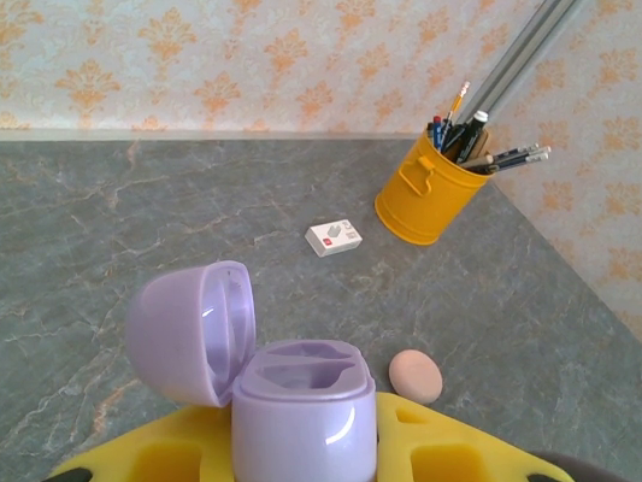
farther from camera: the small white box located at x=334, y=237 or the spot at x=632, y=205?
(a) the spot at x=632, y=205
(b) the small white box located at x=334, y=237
a
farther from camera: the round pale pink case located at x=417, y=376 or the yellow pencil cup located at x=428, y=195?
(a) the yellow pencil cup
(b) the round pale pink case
a
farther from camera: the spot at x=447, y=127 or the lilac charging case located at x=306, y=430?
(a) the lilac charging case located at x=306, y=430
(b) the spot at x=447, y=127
b
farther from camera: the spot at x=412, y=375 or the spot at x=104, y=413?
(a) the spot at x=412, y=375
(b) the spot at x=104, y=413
a
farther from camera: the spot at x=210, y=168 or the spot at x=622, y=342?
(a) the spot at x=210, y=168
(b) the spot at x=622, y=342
b
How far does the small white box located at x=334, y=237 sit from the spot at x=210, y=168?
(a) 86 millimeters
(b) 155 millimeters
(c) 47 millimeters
b
